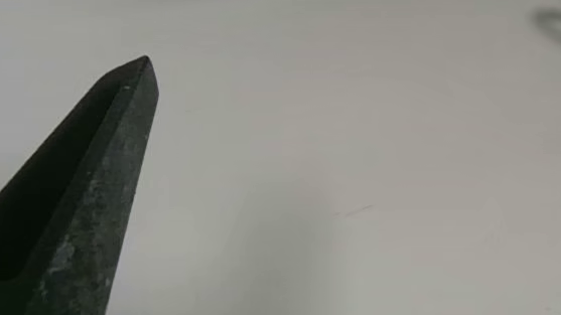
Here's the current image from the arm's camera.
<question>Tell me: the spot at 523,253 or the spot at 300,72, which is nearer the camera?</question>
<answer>The spot at 523,253.</answer>
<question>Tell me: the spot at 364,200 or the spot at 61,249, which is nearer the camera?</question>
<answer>The spot at 61,249.</answer>
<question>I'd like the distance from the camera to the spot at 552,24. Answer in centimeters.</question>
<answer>Approximately 29.7 cm.</answer>
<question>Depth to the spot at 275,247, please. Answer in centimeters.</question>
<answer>Approximately 26.9 cm.</answer>
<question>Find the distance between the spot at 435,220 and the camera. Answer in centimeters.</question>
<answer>Approximately 26.5 cm.</answer>
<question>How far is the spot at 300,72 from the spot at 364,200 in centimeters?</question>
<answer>Approximately 6.9 cm.</answer>
